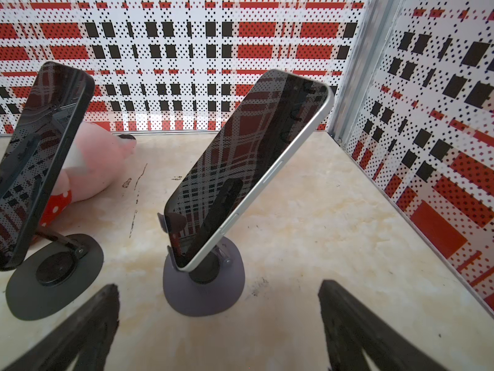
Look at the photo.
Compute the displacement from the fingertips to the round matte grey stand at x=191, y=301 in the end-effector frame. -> To bring the fingertips to the round matte grey stand at x=191, y=301, the gripper must move 2.3 centimetres to the left, 9.1 centimetres down and 6.2 centimetres forward.
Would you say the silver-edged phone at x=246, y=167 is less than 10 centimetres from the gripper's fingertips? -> yes
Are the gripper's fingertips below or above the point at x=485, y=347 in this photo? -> In the photo, the gripper's fingertips are above the point at x=485, y=347.
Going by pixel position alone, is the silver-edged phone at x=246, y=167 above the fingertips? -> Yes.
